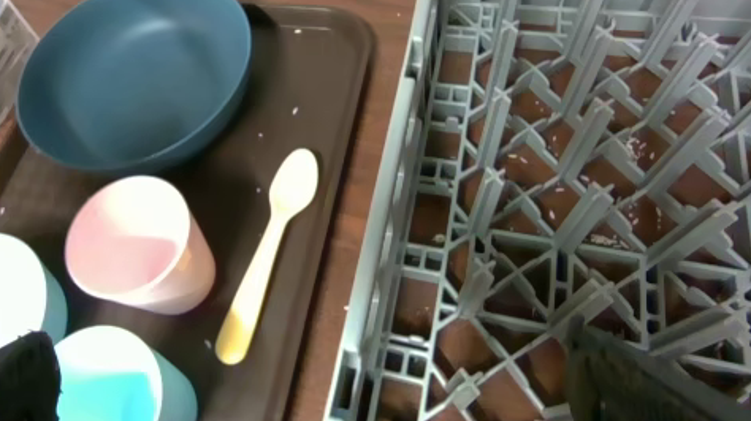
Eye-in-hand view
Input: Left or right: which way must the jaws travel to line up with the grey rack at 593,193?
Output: Right
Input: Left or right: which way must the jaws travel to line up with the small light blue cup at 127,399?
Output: Left
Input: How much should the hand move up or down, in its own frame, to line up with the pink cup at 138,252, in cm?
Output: Down: 11.0 cm
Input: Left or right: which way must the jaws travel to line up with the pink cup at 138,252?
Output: Left
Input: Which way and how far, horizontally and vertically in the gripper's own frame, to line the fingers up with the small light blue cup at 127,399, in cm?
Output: Left: 11.3 cm / down: 19.2 cm
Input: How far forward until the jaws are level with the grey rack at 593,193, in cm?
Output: 17.2 cm
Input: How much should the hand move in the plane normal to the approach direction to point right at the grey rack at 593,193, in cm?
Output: Right: 15.2 cm / down: 4.4 cm
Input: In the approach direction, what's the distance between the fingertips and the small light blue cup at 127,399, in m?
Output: 0.171 m
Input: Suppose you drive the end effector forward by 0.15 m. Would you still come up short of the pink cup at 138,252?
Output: Yes
